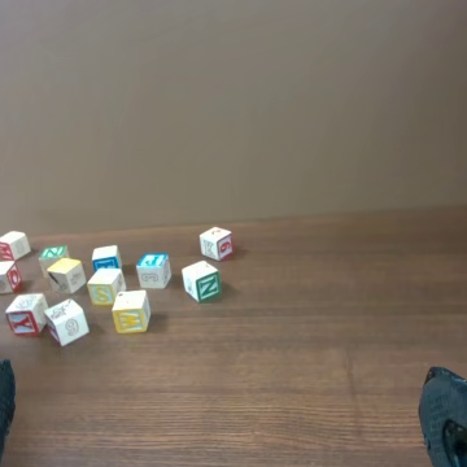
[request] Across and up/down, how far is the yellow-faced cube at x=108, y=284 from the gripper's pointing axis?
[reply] 12.1 cm to the left, then 16.9 cm down
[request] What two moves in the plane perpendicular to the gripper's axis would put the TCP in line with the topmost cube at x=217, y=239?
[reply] 0.3 cm to the left, then 15.4 cm down
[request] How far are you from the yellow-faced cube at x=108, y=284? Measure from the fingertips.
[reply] 38.1 cm
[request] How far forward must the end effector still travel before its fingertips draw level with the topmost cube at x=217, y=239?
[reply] 40.3 cm
